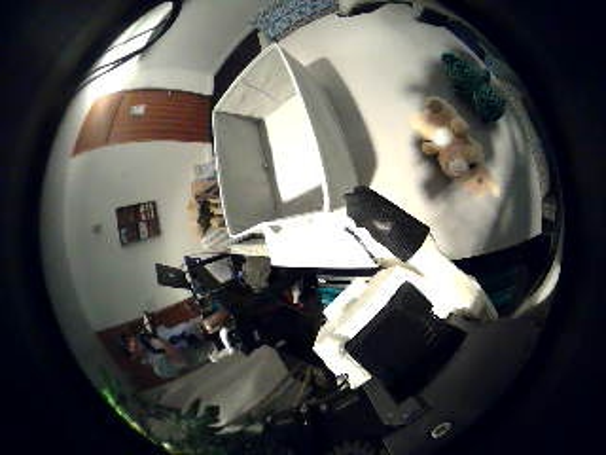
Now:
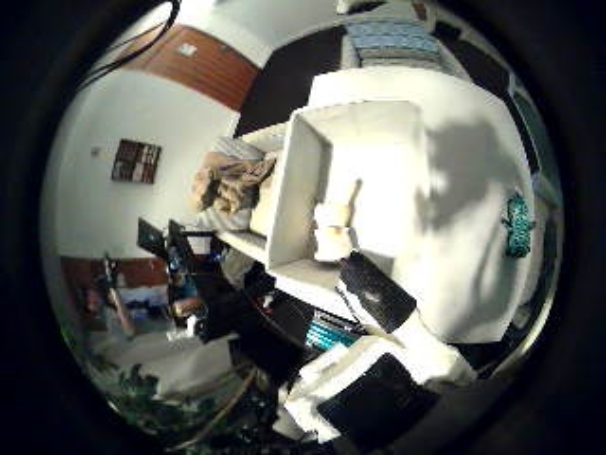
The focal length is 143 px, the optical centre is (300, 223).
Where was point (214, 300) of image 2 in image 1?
[239, 306]
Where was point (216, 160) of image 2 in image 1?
[200, 186]
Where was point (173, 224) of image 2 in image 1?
[189, 259]
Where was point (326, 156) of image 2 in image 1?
[262, 129]
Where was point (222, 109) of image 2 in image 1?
[193, 146]
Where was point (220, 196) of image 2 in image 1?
[213, 214]
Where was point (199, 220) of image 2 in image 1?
[208, 245]
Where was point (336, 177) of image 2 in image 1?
[275, 141]
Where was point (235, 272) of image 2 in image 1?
[258, 280]
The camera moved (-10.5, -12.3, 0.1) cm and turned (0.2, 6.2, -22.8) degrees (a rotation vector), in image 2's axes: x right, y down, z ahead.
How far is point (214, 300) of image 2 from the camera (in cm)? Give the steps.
Same point in image 1: (239, 306)
Lens distortion: too large to triangulate
Depth ≈ 62.4 cm
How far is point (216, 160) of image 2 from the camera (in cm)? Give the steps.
Same point in image 1: (200, 186)
Lens distortion: too large to triangulate
Depth ≈ 79.4 cm
